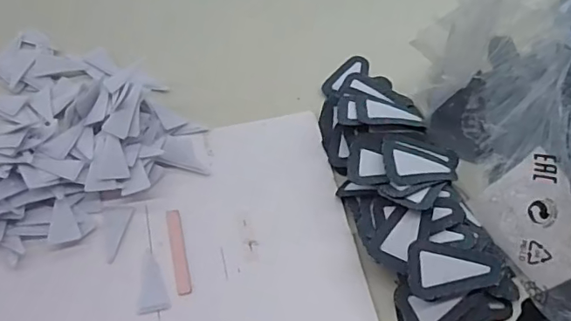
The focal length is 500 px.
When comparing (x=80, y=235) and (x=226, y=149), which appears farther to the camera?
(x=226, y=149)

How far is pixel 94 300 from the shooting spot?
38.1cm

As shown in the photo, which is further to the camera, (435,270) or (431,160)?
(431,160)

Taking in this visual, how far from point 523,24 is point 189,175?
0.336m

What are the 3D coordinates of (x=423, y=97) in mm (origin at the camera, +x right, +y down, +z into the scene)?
(131, -60, 477)

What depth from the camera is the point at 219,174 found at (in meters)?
0.448

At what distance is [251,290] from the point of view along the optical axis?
1.289 feet

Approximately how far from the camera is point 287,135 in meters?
0.470

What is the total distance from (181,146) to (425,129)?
219 mm

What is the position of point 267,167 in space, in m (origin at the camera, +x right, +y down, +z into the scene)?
(-0.016, 0.006, 0.453)

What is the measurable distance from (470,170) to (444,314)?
12.1cm

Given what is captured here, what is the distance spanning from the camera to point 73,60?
50.7cm

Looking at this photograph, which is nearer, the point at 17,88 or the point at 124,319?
the point at 124,319

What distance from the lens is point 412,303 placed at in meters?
0.381

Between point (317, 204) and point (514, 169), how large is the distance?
0.161m

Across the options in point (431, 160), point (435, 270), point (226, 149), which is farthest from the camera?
point (226, 149)

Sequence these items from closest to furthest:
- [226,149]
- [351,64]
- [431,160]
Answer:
[431,160] < [226,149] < [351,64]

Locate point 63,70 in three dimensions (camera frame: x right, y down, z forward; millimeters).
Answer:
(-222, -90, 498)

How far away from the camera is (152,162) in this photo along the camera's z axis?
43.6 cm

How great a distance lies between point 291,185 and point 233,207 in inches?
2.16

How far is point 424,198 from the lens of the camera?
1.268 feet

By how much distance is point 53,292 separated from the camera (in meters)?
0.384

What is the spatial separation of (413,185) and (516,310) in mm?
126
